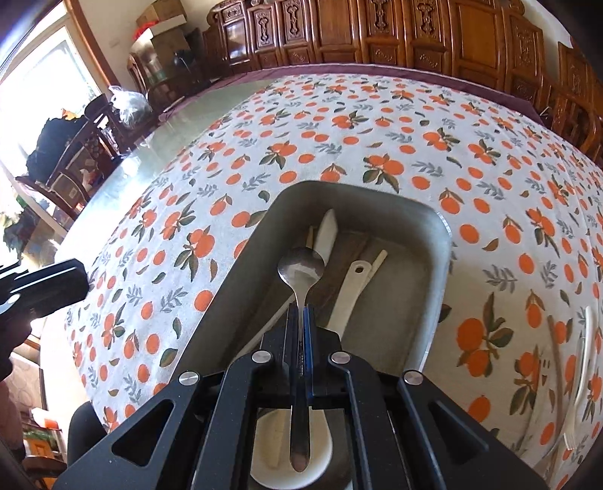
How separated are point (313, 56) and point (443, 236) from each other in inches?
52.24

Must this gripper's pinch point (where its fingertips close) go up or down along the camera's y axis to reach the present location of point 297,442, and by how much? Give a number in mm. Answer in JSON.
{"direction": "down", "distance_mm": 25}

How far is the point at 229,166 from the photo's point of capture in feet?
1.00

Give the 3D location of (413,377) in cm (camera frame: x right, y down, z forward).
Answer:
(3.9, 4.2, 6.5)

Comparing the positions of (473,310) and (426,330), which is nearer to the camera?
(426,330)

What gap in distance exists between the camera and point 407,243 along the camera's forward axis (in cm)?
16.8

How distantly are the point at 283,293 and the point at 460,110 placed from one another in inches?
16.80

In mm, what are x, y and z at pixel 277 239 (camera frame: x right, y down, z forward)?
(-18, -11, 176)

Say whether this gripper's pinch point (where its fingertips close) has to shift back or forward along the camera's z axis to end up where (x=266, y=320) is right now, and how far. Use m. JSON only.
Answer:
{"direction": "forward", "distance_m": 0.045}

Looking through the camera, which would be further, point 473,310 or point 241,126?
point 241,126

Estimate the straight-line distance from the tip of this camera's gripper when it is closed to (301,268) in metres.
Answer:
0.03

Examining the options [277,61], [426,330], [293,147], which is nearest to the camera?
[426,330]

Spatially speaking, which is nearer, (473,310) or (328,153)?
(473,310)

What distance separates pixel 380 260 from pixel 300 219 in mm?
72

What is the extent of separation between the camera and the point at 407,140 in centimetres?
25.2

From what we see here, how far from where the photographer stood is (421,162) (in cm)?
22.7

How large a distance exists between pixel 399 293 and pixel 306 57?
136.3 cm

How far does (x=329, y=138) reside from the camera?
28.4 cm

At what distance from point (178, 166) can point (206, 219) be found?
18.8 centimetres

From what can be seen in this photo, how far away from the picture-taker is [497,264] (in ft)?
0.49

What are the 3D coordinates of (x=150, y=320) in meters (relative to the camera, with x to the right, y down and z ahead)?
(-0.158, 0.070, 0.201)

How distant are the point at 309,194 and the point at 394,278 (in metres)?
0.09

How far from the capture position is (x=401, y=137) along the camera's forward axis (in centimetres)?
25.8

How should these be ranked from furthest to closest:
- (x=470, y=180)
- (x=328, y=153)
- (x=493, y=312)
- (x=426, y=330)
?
1. (x=328, y=153)
2. (x=470, y=180)
3. (x=493, y=312)
4. (x=426, y=330)

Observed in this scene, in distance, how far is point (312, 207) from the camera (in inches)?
7.28

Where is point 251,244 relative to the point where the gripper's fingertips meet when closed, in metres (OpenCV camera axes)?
(-0.033, -0.043, 0.022)

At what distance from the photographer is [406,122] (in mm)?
276
